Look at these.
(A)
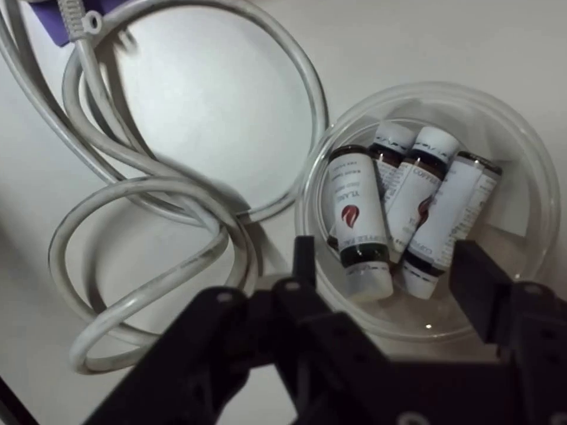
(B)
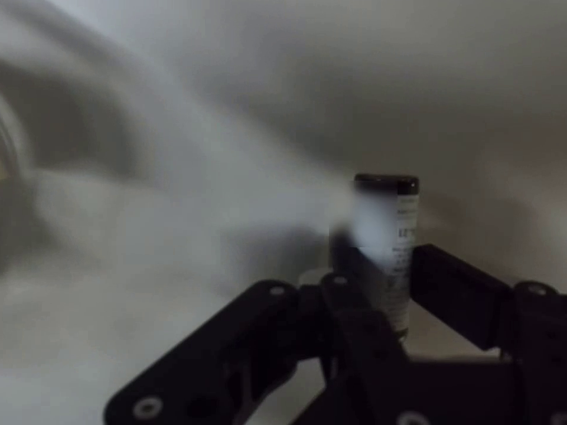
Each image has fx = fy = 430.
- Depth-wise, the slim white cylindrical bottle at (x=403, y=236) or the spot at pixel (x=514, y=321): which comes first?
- The spot at pixel (x=514, y=321)
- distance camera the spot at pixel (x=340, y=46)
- 16.4cm
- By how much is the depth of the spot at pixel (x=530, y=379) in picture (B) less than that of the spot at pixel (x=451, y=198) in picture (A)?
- 13.9cm
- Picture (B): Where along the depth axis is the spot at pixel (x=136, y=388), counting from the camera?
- 8.6cm
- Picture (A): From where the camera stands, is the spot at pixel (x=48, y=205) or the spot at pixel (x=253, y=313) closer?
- The spot at pixel (x=253, y=313)
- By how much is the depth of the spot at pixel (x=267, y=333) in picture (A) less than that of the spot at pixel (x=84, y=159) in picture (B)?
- 3.3cm
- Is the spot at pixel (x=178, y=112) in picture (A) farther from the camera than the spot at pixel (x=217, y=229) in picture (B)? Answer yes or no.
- Yes
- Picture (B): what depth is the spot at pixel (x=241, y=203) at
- 17.0cm
